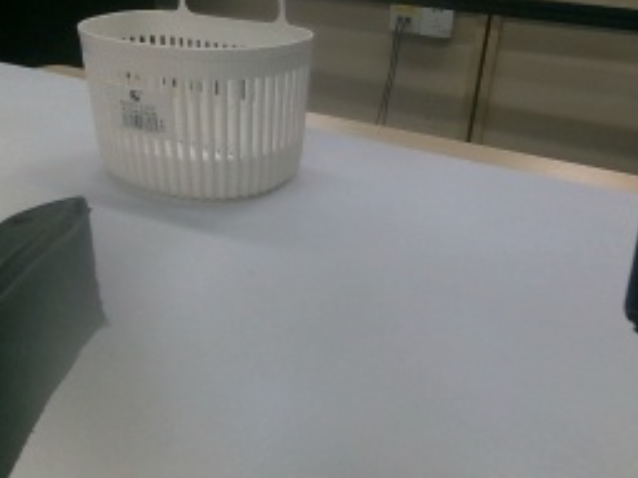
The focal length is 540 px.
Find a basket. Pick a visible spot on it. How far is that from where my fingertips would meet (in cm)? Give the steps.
Where the fingertips would meet: at (354, 218), depth ≈ 11.2 cm
Basket: at (196, 76), depth ≈ 32.0 cm
Ahead = object depth - fingertip depth = 32.0 - 11.2 = 20.8 cm
Right of the fingertips ≈ -7.6 cm
Down from the fingertips ≈ -6.9 cm
Straight-line distance = √(ahead² + right² + down²) = √(20.8² + (-7.6)² + (-6.9)²) = 23.2 cm
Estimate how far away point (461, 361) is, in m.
0.23
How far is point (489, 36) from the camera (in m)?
1.43
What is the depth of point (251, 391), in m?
0.21
